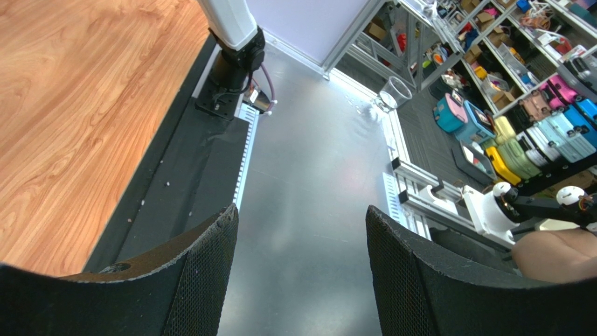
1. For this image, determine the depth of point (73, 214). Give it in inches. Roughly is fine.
Approx. 13 inches
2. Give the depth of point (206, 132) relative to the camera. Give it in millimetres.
Approx. 514 millimetres
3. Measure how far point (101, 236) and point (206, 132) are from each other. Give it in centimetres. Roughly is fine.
Approx. 23 centimetres
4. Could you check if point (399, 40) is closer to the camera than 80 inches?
Nope
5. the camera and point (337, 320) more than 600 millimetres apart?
Nope
